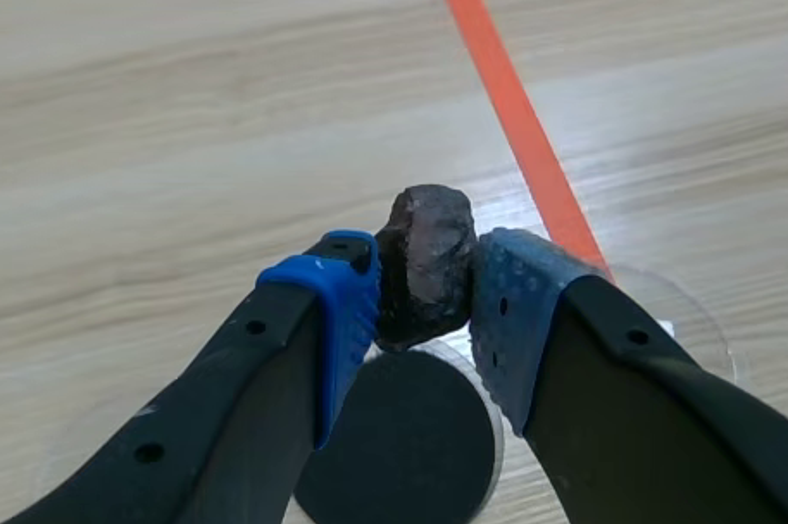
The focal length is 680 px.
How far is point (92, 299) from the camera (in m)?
0.300
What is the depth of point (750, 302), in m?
0.295
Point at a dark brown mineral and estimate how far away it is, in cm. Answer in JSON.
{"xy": [426, 264], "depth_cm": 13.4}
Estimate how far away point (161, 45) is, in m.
0.366
